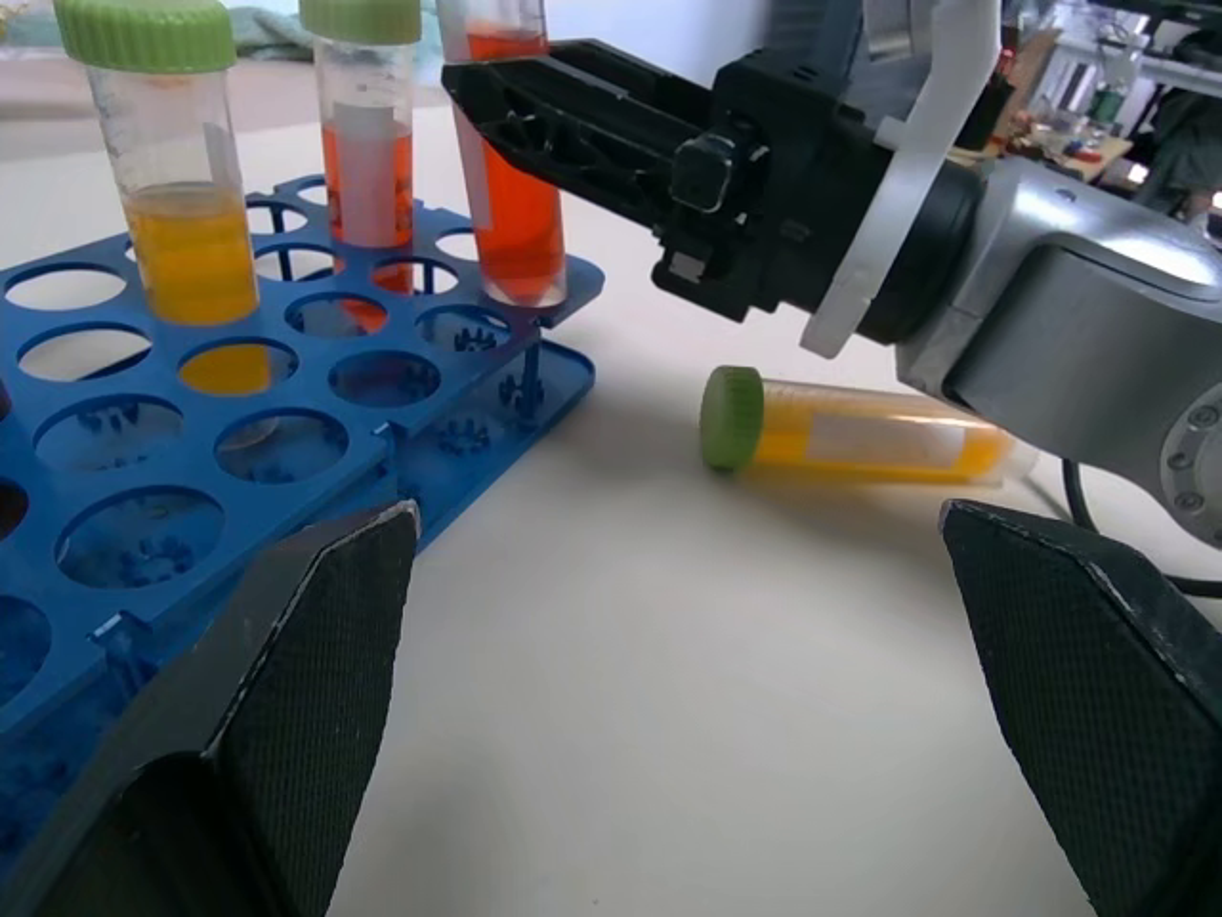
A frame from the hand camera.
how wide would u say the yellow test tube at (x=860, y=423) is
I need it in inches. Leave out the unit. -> 1.2
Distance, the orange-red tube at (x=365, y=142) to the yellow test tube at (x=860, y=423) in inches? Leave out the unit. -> 7.1
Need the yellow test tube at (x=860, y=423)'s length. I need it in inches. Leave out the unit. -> 4.3
